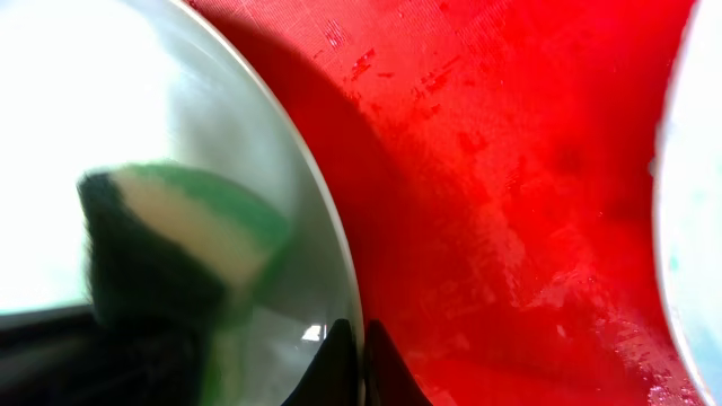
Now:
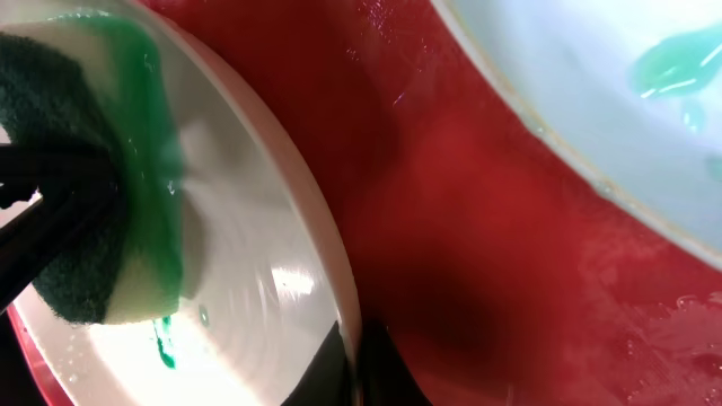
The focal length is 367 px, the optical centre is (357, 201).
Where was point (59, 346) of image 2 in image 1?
out of view
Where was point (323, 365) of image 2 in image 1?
on the gripper
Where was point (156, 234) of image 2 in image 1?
[216, 367]
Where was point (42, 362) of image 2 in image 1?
out of view
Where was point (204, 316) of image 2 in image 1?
out of view
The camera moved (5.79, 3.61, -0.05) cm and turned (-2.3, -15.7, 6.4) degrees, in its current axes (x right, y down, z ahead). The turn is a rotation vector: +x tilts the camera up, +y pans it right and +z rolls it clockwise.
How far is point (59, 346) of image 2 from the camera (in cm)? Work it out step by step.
In image 1: out of view, so can't triangulate
Depth ≈ 17.3 cm
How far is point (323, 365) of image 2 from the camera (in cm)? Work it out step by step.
In image 1: it moves with the camera, so can't triangulate
Depth ≈ 6.7 cm
